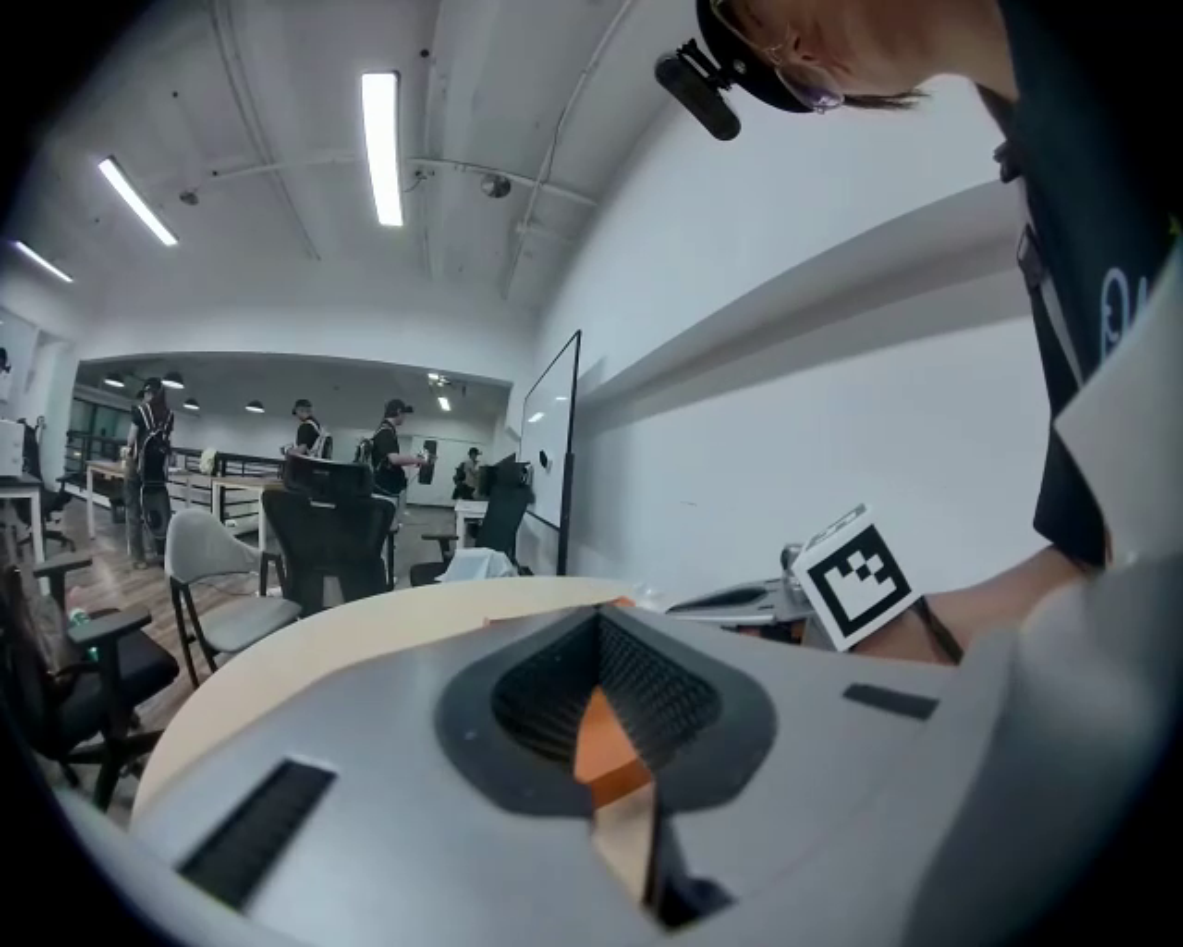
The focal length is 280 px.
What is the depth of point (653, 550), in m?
1.056
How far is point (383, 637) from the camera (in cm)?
34.8
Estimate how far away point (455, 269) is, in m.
2.496
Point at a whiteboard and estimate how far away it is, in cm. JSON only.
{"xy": [548, 413], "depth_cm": 151.1}
